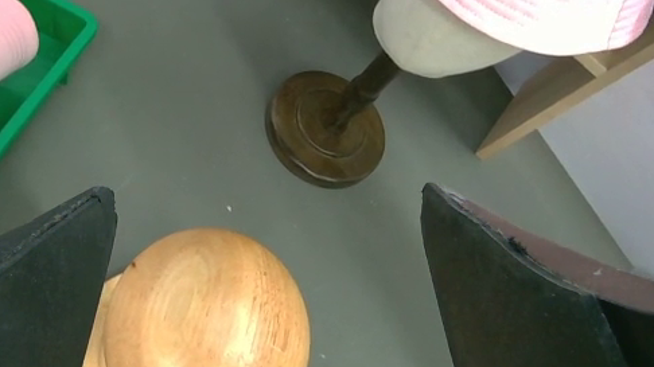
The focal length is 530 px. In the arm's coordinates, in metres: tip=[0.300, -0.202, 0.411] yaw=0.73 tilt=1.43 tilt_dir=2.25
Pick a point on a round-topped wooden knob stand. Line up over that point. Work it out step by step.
Round-topped wooden knob stand: pixel (197, 358)
Where the gripper would land: (166, 315)
Gap right in the image ≈ 0.017 m
Gap up in the image ≈ -0.021 m
Image right, in the arm's axes = (cos(yaw), sin(yaw)) = (cos(0.73), sin(0.73)) = (0.745, 0.667)
Image up, in the arm's axes = (-sin(yaw), cos(yaw)) = (-0.667, 0.745)
Move = gap right × image right + gap up × image up = 0.017 × (0.745, 0.667) + (-0.021) × (-0.667, 0.745) = (0.027, -0.004) m
Goal = tip + move = (0.300, -0.202) + (0.027, -0.004) = (0.327, -0.206) m
Length of the move = √(0.027² + (-0.004)²) = 0.027 m
Lined up before moving (within 0.02 m)? 0.027 ≥ 0.02, so no
